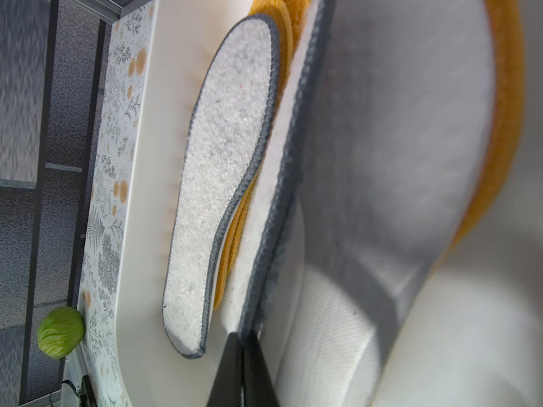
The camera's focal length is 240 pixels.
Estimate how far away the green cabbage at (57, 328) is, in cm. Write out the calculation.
Real size ~ 9.1 cm
Edge pixels: (45, 316), (75, 346)
Apparent size = sqrt((75 - 45)**2 + (346 - 316)**2) = 42 px
Distance from the camera = focal length * real size / apparent size = 240 * 9.1 / 42 = 52.0 cm
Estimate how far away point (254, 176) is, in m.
0.153
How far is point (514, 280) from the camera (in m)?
0.092
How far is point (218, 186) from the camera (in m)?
0.170
